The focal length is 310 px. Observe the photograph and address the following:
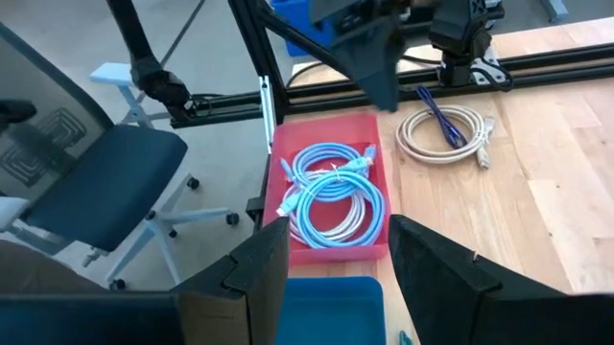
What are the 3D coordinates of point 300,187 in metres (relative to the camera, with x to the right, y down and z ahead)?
(-0.012, 0.021, 0.513)

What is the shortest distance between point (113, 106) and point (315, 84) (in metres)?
2.128

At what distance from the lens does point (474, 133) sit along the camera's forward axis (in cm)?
52.9

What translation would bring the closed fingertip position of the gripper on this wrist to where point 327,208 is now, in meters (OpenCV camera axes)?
(0.022, 0.038, 0.412)

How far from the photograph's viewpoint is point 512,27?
2.094 meters

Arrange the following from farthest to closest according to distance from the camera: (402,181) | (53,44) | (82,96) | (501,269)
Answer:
(53,44), (82,96), (402,181), (501,269)

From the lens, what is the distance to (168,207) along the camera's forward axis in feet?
5.103

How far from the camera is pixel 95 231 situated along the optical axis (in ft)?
3.224

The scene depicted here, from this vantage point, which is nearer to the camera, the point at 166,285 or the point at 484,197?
the point at 484,197

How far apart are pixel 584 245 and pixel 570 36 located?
48.0cm

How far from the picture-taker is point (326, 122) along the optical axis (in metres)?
0.579

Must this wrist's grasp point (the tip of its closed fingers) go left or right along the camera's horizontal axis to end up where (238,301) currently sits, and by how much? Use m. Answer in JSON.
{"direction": "left", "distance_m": 0.023}

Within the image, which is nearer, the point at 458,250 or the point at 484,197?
the point at 458,250

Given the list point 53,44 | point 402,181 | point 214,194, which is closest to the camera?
point 402,181

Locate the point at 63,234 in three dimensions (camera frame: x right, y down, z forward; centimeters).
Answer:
(-81.3, 19.8, 101.1)

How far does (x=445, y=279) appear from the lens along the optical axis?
0.069 metres

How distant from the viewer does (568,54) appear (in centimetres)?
58.5

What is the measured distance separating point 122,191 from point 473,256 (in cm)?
121.2

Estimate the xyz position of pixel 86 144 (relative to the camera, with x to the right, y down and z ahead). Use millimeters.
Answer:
(-921, -127, 1268)

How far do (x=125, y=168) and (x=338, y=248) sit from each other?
3.411 ft

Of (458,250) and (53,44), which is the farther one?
(53,44)

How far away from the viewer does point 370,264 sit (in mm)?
452

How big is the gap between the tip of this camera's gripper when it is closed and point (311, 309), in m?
0.361

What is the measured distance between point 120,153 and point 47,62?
0.428m

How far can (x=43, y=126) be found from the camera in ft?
3.728

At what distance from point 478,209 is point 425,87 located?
0.858 feet

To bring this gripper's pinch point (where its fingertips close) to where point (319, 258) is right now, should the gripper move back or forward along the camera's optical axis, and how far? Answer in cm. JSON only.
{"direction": "forward", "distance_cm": 33.5}
